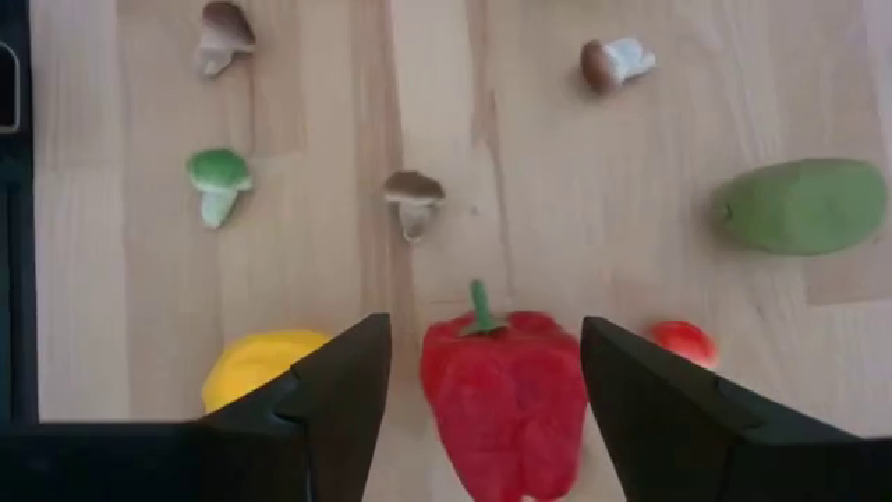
1. In a top-to-bottom list of what's in the photo, would the red pepper at column 503, row 398 be placed ahead of the green lime?
no
2. To give the yellow lemon more sideways clearance from the red pepper at column 503, row 398, which way should the yellow lemon be slid in the image, left or right?
left
3. Which direction, right or left, is a sideways-moving arm going if it passes over the green lime before the yellow lemon?
left
4. Taking x as the pixel column, increasing rightward, which object would argmax over x return: the red pepper at column 503, row 398 or the green lime?
the green lime
